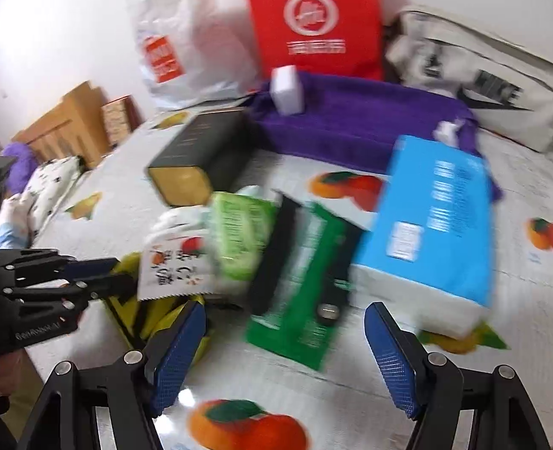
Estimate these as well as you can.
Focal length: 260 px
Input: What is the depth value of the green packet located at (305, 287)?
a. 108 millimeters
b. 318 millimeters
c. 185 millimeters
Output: c
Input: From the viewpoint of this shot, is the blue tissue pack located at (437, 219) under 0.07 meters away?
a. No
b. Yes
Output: a
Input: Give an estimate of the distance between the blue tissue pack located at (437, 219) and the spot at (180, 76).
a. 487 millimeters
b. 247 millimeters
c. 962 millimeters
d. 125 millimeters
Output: a
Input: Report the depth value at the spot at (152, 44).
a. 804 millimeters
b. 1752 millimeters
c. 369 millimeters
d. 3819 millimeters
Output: c
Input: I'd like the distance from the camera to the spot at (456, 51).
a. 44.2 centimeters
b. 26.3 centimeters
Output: b
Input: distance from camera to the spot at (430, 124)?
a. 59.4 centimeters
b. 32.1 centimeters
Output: b
